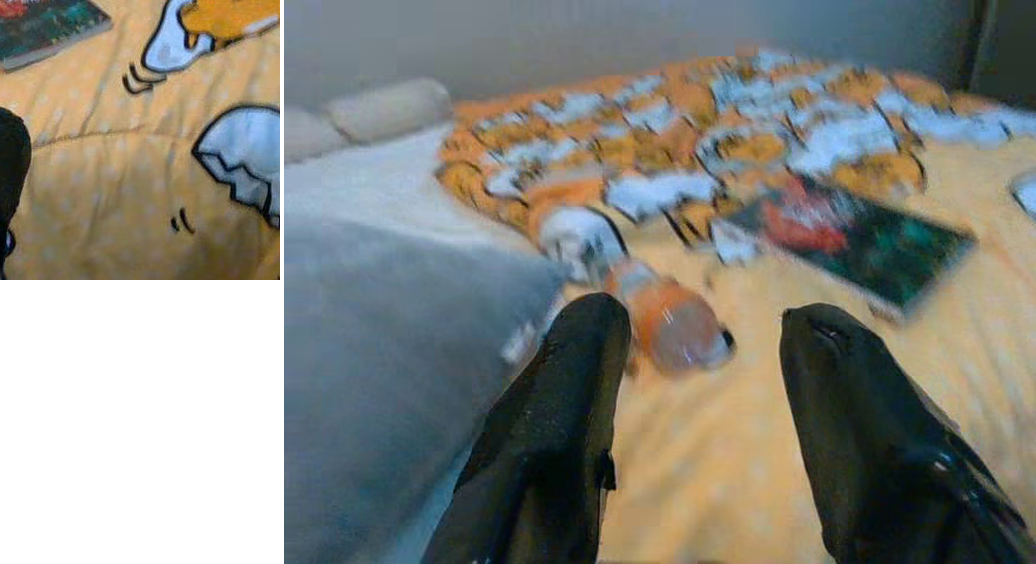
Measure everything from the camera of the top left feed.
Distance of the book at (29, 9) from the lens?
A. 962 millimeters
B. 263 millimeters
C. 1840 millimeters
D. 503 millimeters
D. 503 millimeters
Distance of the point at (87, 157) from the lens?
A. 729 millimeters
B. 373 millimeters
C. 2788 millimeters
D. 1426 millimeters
B. 373 millimeters
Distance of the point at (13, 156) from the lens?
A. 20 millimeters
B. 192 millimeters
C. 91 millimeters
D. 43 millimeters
C. 91 millimeters
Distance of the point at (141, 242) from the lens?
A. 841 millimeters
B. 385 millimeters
B. 385 millimeters
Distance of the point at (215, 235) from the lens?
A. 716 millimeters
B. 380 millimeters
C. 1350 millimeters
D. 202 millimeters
B. 380 millimeters
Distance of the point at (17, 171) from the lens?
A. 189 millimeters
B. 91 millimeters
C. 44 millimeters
B. 91 millimeters
